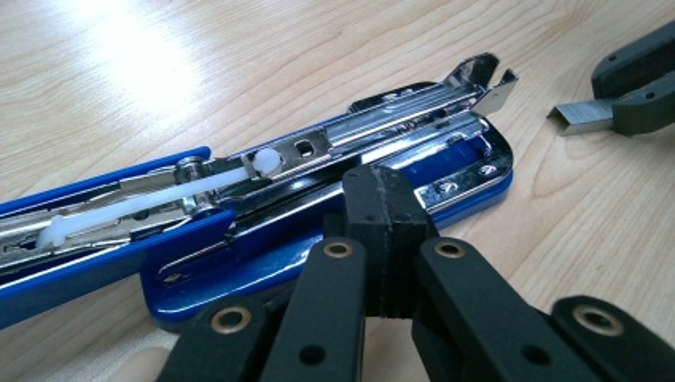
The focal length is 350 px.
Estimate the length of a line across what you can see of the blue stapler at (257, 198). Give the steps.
Real span ~ 3.9 cm
Edges: (243, 152), (283, 283)
Span in the image = sqrt((283 - 243)**2 + (283 - 152)**2) = 137 px
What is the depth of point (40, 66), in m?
0.161
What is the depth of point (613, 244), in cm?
12.5
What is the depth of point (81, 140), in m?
0.137
